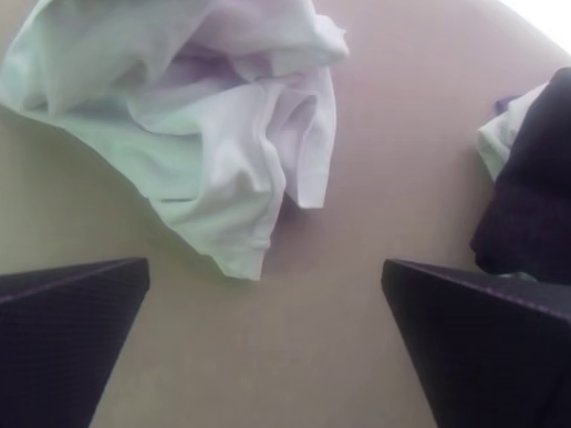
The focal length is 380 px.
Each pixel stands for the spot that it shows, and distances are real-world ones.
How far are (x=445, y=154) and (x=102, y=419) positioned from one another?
346 millimetres

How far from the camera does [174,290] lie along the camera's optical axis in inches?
10.28

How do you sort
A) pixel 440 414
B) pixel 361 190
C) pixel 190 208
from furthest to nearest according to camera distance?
pixel 361 190, pixel 190 208, pixel 440 414

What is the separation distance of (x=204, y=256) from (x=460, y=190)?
0.20m

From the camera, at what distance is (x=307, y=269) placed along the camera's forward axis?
0.879 ft

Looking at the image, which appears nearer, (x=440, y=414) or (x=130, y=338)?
(x=440, y=414)

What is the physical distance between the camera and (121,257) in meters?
0.26

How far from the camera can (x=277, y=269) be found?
0.27 metres

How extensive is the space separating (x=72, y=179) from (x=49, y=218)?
0.123 ft

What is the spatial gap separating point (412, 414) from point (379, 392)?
0.124 ft

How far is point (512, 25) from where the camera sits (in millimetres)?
303

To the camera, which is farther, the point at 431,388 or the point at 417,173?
the point at 417,173

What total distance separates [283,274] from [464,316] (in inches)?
7.95

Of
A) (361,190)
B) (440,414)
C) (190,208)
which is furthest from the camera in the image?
(361,190)

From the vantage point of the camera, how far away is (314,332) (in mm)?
263

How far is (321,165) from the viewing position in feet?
0.80

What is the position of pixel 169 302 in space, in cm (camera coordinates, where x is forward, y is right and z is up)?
(26.0, -8.2, -6.5)

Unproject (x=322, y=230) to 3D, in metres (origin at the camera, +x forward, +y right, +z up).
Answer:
(0.272, 0.026, -0.012)

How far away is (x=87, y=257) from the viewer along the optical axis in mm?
259

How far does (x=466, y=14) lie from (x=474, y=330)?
1.133ft

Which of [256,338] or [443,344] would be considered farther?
[256,338]

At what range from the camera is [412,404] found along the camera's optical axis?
0.26 m

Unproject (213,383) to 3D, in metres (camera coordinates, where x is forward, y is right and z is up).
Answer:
(0.255, -0.051, -0.125)
